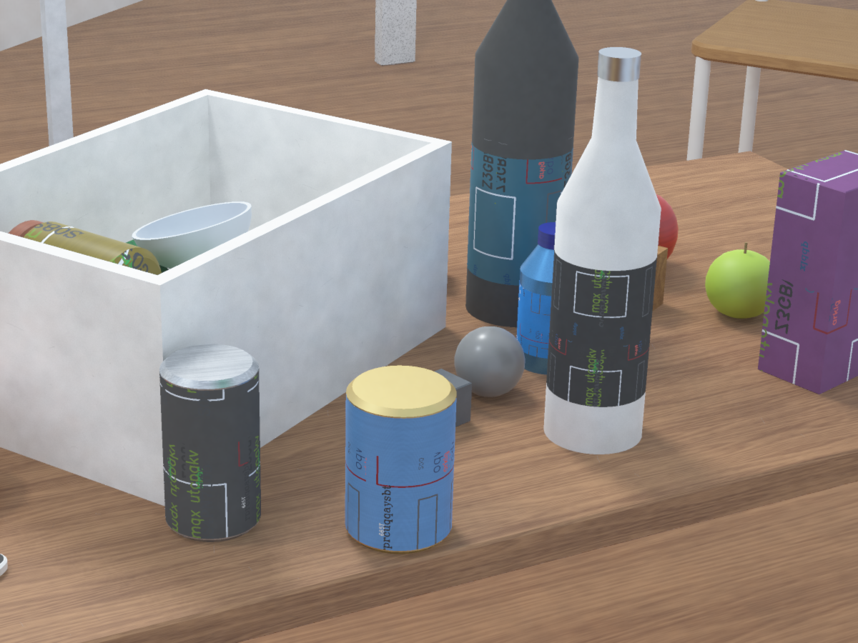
1. How far into the scene is the box at pixel 814,276, counting from the camera?
139 centimeters
2. How far do you reckon the point at 485,158 is from the box at pixel 814,276?
29 centimeters
3. Could you figure out which of the can at pixel 211,441 and the point at 258,96 is farther away?
the point at 258,96
4. In this picture, how far from the camera is the bottle at pixel 603,277?
126 centimeters
5. Please determine how far apart the point at 258,96 and the can at pixel 211,441 are.
330 centimeters
